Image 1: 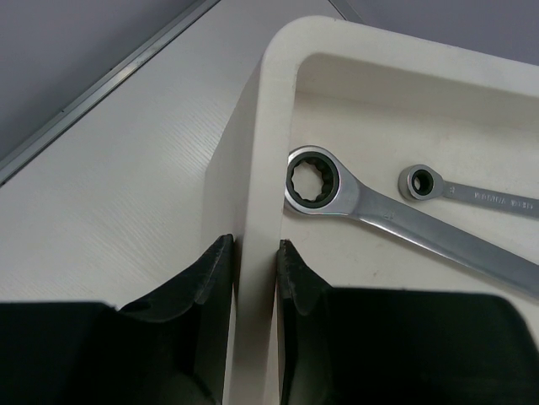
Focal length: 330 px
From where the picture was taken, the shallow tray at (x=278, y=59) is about one hundred twenty millimetres away.
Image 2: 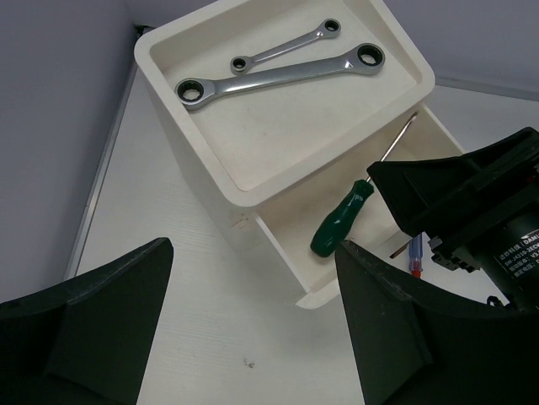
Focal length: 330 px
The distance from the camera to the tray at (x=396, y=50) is three hundred sixty-five millimetres.
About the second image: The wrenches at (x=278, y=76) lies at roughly three hundred forty-six millimetres from the camera.
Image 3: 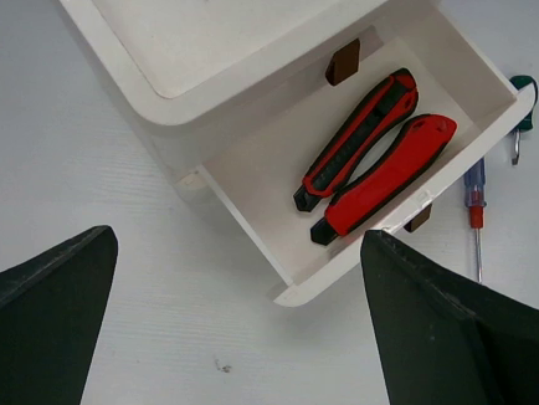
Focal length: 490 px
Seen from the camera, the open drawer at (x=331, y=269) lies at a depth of three hundred fifty-one millimetres.
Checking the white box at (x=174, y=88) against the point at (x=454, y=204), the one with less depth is the white box at (x=174, y=88).
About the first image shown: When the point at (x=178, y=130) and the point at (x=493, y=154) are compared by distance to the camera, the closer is the point at (x=493, y=154).
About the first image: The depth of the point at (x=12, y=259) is three hundred thirty-one millimetres.
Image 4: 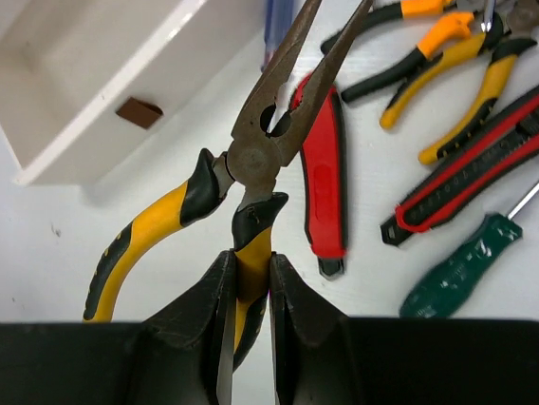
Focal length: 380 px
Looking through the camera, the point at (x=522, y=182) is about two hundred fifty-one millimetres away.
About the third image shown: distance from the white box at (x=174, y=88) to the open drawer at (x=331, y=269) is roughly one hundred seventy millimetres
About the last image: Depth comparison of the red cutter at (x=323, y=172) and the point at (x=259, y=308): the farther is the red cutter at (x=323, y=172).
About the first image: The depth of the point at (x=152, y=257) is three hundred sixty-five millimetres.
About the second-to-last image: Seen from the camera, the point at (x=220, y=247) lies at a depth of four hundred ninety-two millimetres.
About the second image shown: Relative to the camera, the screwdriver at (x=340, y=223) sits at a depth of three hundred fifty-nine millimetres.
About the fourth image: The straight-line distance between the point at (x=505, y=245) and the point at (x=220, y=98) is two hundred forty-one millimetres.
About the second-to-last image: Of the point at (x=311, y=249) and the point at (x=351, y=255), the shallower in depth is the point at (x=351, y=255).
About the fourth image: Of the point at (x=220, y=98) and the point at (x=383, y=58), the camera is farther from the point at (x=220, y=98).
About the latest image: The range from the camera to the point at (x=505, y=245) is two hundred forty millimetres.
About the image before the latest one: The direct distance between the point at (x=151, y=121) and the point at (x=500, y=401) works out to two hundred nineteen millimetres.
